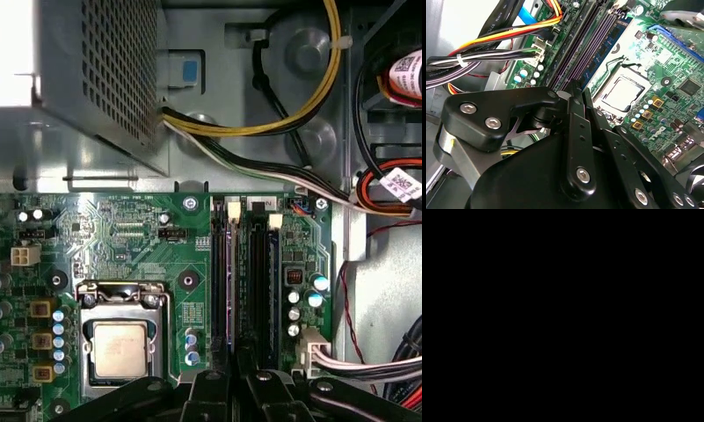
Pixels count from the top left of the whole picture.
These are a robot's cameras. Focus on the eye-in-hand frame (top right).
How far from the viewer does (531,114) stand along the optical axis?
0.355 ft

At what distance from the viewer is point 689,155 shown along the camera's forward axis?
0.23 metres

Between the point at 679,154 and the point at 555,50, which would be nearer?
the point at 555,50

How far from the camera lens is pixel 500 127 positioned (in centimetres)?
7.2

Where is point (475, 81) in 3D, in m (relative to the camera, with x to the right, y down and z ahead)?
(-0.105, -0.026, 0.202)

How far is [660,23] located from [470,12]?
0.19 m

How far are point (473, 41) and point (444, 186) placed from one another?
0.602 feet

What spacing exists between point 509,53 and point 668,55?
0.16 m

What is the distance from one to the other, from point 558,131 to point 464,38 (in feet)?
0.51

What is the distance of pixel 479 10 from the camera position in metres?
0.17

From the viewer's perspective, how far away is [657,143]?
240 mm

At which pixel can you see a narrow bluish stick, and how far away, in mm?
[601,51], 157 mm

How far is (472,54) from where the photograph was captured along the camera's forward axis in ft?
0.40

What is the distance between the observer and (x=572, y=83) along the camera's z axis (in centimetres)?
15.8

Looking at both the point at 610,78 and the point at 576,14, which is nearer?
the point at 576,14

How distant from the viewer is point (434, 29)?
0.586 feet

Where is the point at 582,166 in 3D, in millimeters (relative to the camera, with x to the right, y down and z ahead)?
(7, 25, 68)

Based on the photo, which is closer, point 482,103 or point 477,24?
point 482,103
